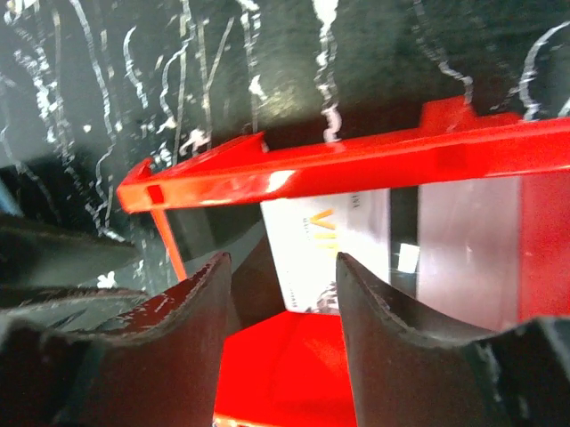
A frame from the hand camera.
how far do I still have to push forward to be even with the greyish card seen at (463, 236)
Give it in millimetres.
13
how far till the fingertips are even with the white card seen at (326, 249)
Give it in millimetres.
22
What is the depth value of the tray seen at (374, 160)? Give it in millimetres.
85
Does aligning the hand with the greyish card seen at (463, 236) involve moving right? Reply YES or NO.
YES.
Determine whether the gripper is lined up with the white card seen at (326, 249) to a tolerance of 10 mm. Reply YES or NO.
NO.
